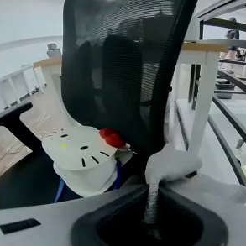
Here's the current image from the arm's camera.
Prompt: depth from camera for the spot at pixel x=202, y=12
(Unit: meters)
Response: 0.588 m

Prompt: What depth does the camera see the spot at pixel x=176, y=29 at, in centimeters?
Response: 15.8 cm

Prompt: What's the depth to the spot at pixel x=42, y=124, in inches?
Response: 66.9 in

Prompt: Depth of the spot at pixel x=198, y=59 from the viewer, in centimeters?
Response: 35.5 cm

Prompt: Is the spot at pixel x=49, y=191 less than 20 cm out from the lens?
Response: no

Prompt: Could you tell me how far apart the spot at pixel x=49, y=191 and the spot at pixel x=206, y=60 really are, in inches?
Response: 25.4 in

